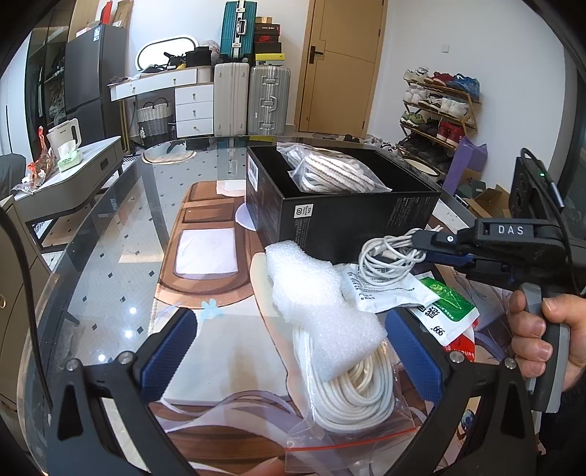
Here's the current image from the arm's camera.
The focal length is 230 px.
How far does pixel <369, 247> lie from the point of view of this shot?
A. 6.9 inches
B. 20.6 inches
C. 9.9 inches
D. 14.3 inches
A
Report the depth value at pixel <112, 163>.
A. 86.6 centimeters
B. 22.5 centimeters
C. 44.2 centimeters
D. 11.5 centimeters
A
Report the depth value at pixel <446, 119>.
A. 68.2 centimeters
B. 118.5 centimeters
B
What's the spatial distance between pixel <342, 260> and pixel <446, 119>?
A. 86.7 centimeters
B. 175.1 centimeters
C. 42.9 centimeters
B
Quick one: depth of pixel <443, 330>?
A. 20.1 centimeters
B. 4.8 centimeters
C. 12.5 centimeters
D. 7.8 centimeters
C
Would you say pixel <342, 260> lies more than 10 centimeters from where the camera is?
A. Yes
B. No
A
